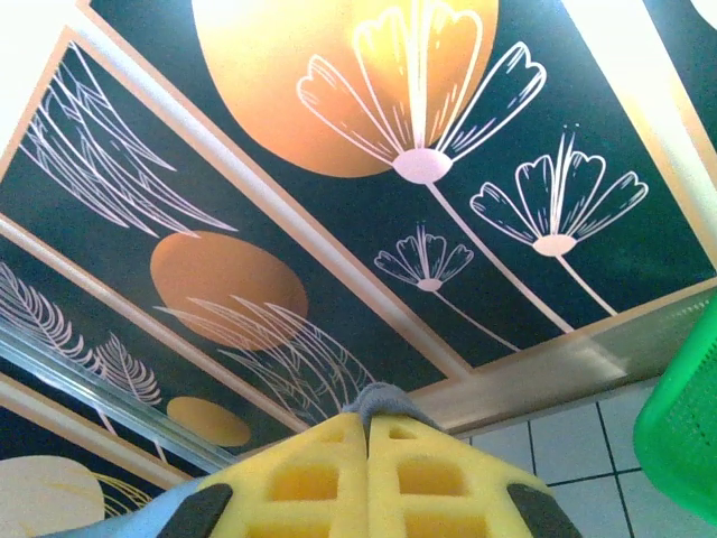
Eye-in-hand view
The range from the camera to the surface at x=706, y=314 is 18 inches.
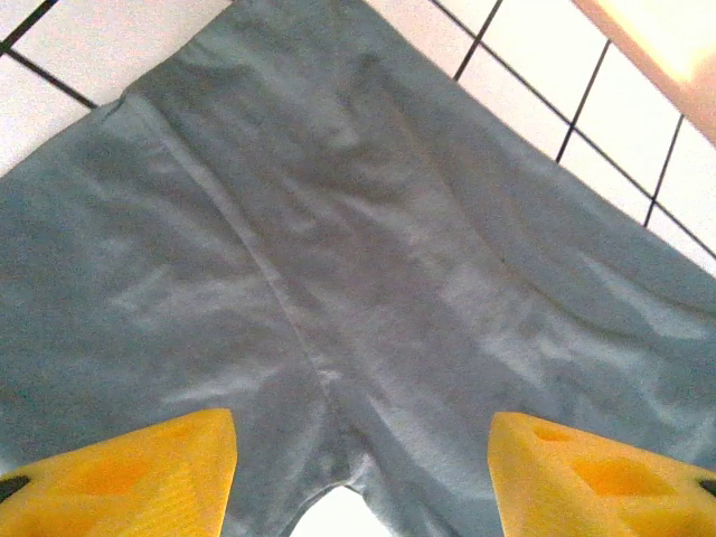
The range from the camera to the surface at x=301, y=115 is 10 inches.
